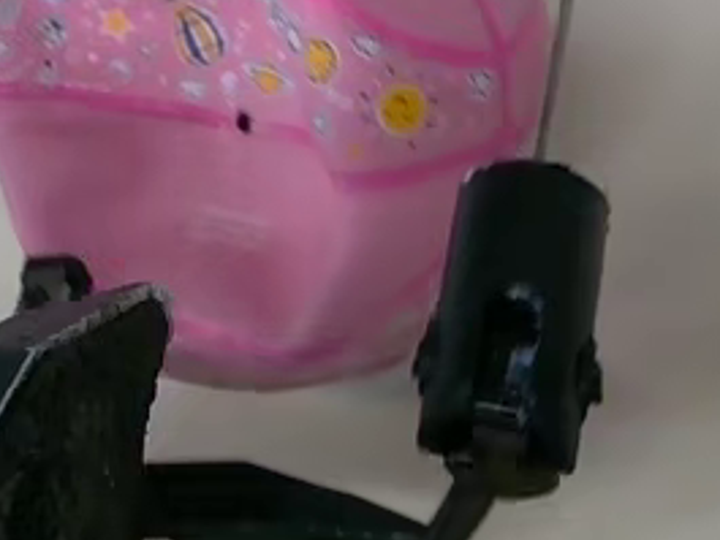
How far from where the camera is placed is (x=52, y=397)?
75 mm

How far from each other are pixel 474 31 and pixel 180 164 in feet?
0.316

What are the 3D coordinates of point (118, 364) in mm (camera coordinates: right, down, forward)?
(-20, 8, 90)

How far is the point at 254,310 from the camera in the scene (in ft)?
0.904

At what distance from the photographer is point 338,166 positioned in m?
0.242

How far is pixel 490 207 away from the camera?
13.4 cm

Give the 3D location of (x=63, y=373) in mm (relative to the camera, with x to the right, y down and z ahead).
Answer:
(-21, 7, 77)

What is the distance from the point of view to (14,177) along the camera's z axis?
31.1 cm

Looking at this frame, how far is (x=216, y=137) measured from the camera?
0.296m

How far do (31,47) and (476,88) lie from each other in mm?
138

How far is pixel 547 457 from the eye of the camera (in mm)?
125

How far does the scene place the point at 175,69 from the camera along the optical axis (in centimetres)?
30.4

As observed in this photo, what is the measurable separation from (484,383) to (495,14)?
0.140 meters

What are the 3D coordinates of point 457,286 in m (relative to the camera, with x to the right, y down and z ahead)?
(0.012, 0.002, 0.132)

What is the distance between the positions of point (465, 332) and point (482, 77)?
126 millimetres

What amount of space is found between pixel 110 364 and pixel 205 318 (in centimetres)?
19.7

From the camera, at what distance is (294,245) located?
0.272 meters
